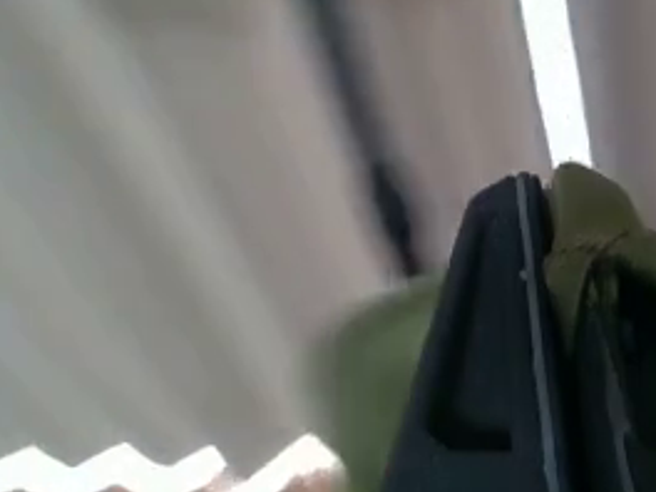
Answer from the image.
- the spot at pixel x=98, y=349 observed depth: 1075 millimetres
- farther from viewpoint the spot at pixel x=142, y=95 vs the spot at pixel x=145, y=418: the spot at pixel x=145, y=418
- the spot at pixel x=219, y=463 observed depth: 1283 millimetres
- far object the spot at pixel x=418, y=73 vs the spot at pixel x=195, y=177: the spot at pixel x=195, y=177
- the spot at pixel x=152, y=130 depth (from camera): 783 millimetres
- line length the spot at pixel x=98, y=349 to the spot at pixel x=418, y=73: 599 millimetres
